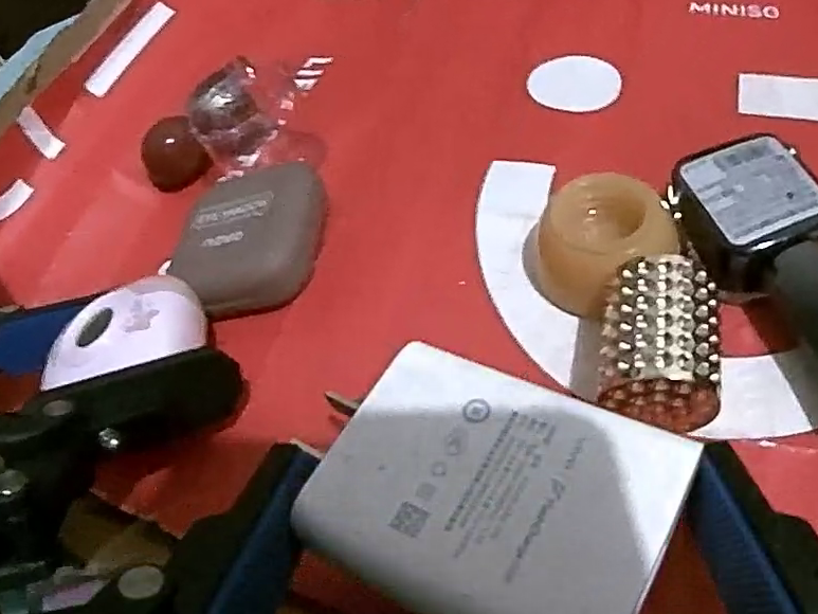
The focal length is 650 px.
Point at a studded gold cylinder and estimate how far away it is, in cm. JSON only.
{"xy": [657, 371], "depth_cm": 11.7}
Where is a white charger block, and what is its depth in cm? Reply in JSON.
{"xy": [516, 513], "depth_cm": 9.5}
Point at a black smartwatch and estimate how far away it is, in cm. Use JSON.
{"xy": [758, 217], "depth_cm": 13.8}
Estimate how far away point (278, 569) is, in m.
0.09
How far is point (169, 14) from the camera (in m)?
0.26
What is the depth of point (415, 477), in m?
0.10
